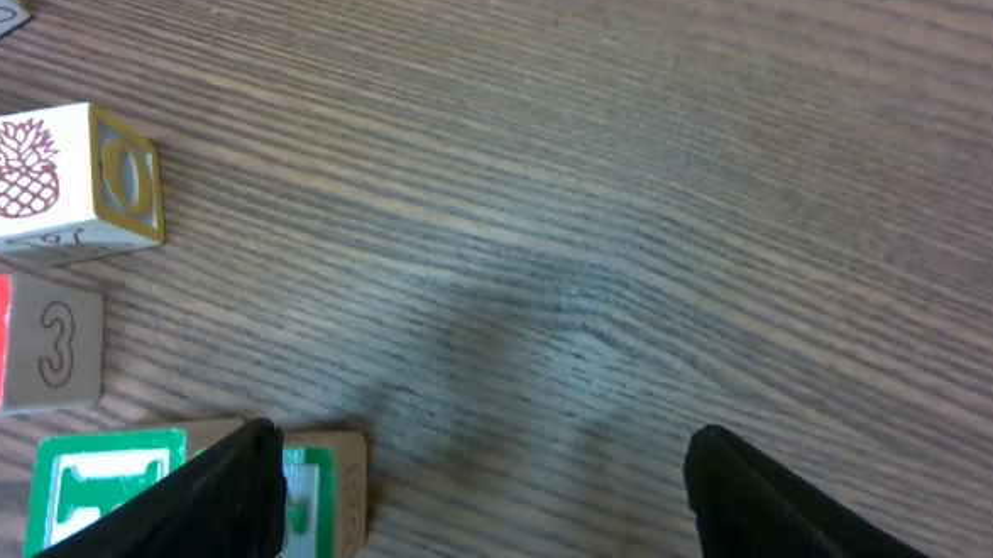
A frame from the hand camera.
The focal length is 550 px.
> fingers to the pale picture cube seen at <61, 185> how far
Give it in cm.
~11.5 centimeters
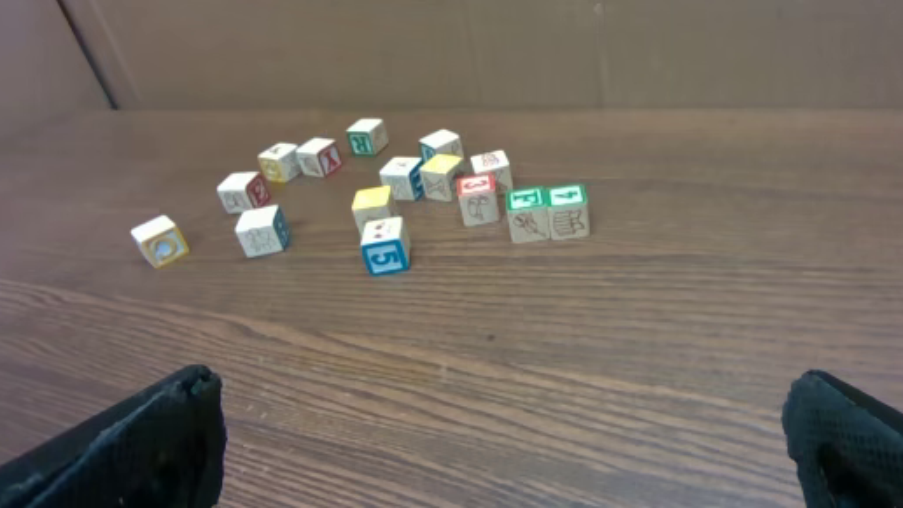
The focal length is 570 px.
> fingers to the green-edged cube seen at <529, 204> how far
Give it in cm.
~33.5 centimeters
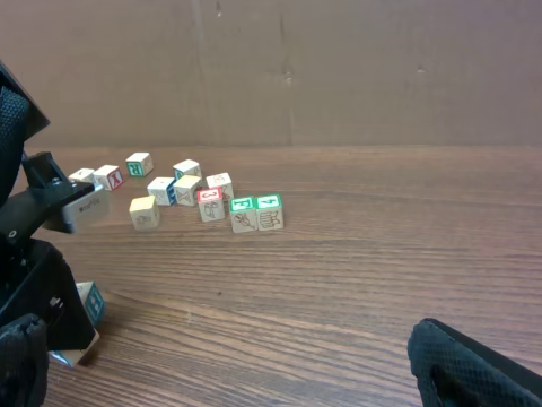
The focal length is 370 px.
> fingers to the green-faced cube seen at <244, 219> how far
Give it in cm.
~33.4 centimeters
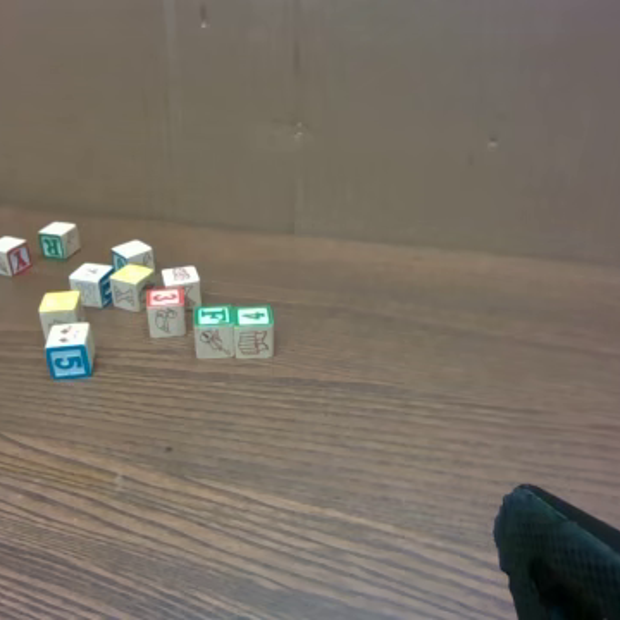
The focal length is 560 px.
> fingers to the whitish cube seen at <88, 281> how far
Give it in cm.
~42.7 centimeters
